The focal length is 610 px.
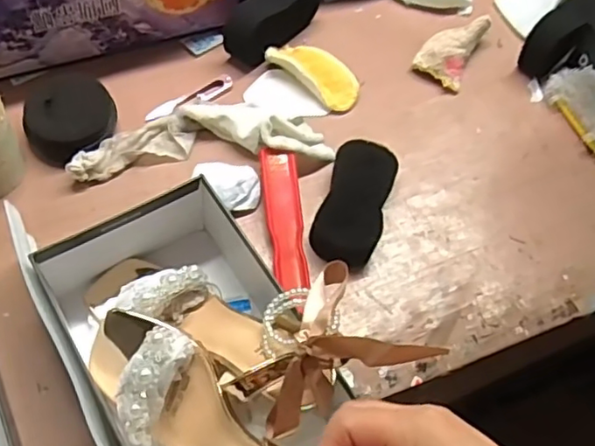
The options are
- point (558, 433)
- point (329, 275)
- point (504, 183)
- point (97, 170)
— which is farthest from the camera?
point (558, 433)

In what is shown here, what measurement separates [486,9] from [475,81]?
0.405ft

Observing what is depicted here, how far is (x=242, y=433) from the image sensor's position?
41.9cm

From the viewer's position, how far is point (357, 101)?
683 millimetres

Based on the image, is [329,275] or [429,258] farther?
[429,258]

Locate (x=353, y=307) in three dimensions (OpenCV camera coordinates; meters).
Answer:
(0.049, 0.076, 0.556)

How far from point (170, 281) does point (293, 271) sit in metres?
0.120

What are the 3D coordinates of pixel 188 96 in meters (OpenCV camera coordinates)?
(-0.119, -0.137, 0.649)

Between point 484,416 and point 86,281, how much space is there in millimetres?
686

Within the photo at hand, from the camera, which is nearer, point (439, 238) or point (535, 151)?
point (439, 238)

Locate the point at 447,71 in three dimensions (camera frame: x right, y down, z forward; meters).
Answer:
(0.165, -0.169, 0.699)

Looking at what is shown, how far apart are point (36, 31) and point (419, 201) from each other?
0.432 meters

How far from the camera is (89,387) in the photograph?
0.414 m

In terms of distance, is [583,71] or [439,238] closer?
[439,238]

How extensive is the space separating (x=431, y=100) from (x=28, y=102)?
43.4cm

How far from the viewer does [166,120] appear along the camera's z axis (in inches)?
24.56

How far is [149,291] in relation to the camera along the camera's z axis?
18.90 inches

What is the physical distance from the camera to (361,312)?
55.4cm

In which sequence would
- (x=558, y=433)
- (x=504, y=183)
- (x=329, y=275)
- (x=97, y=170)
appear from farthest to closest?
(x=558, y=433) > (x=504, y=183) > (x=97, y=170) > (x=329, y=275)

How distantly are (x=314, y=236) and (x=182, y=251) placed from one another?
0.126m

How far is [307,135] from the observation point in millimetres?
641

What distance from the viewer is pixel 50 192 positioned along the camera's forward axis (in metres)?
0.583

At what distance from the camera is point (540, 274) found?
590 mm
